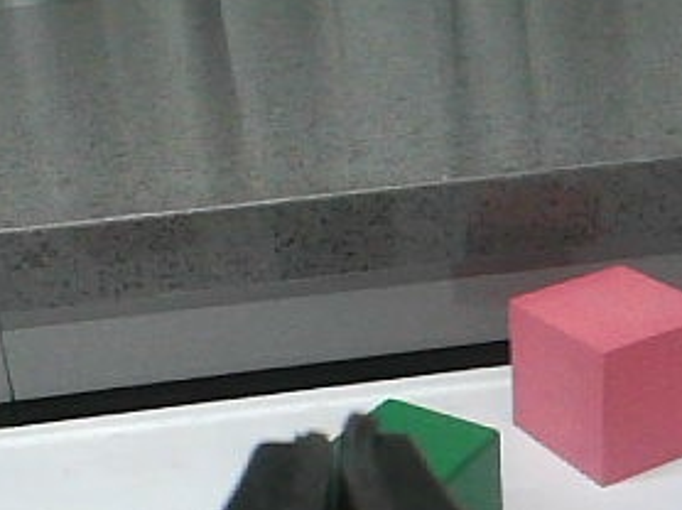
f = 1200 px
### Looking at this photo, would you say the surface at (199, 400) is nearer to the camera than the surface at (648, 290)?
No.

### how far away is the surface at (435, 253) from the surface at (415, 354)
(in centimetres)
Roughly 5.9 cm.

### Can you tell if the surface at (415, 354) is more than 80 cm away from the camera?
No.

